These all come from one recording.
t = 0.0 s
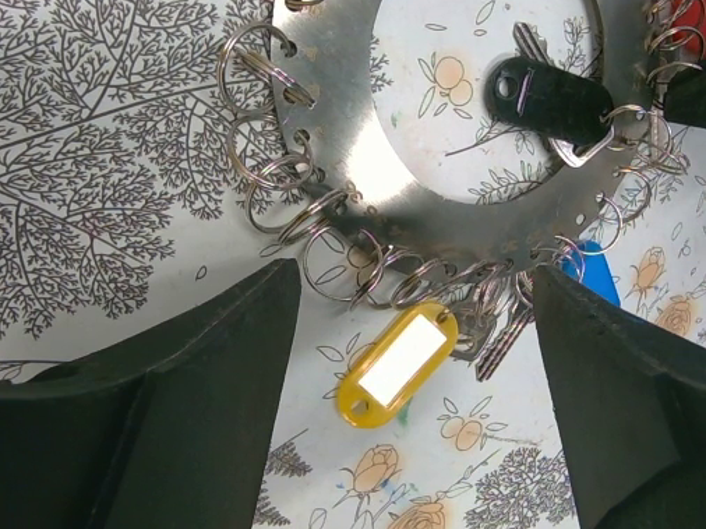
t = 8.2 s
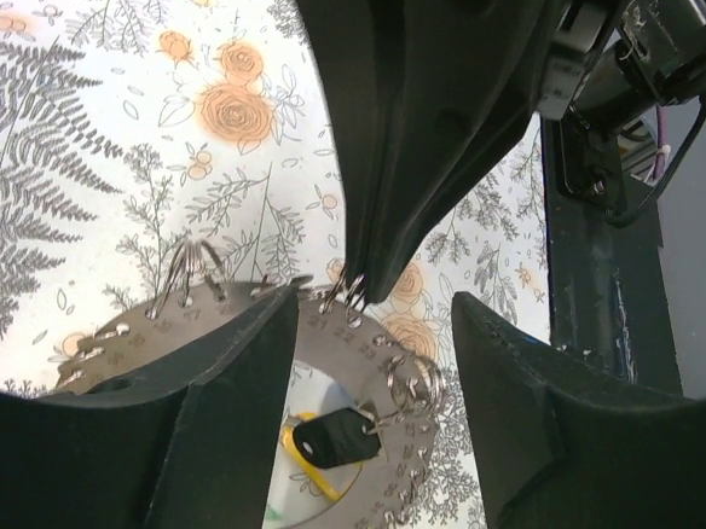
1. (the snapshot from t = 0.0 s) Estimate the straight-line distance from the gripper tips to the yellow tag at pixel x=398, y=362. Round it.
4cm
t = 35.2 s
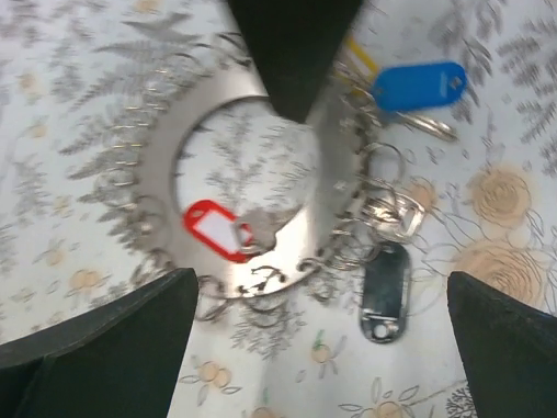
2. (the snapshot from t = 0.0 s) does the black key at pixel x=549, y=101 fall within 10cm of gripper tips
yes
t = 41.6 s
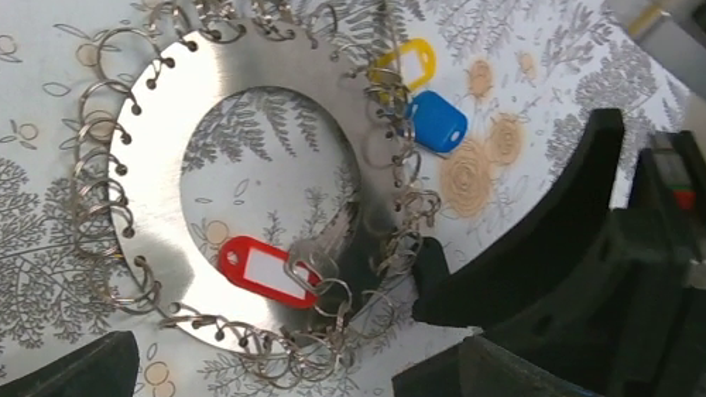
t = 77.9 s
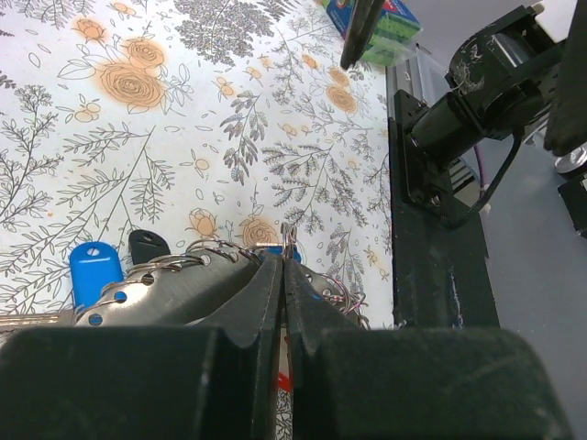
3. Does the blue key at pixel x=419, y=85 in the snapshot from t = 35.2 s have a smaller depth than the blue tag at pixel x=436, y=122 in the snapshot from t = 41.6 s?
yes
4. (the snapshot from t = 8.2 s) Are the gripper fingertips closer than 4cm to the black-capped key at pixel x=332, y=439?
no
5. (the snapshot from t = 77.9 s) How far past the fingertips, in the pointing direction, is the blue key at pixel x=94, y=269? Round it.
1cm
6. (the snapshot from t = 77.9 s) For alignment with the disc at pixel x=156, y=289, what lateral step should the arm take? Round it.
left 5cm
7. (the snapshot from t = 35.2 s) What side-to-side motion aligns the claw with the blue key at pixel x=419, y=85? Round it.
right 5cm
